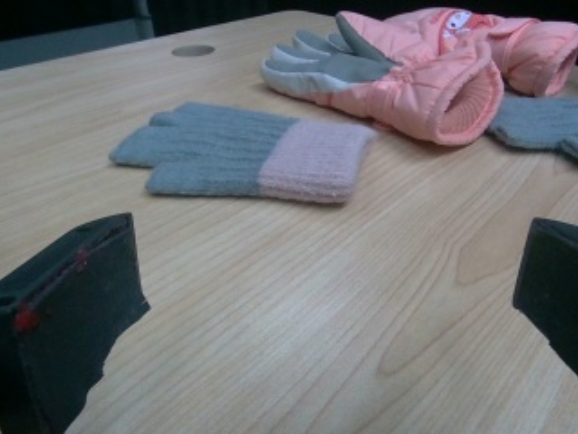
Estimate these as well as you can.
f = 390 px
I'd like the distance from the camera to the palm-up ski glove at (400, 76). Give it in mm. 268
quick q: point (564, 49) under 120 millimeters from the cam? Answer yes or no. no
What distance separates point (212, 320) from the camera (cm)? 15.6
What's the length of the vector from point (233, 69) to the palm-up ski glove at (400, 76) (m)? 0.196
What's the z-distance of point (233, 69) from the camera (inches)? 15.8
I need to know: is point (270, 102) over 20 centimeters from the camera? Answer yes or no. yes
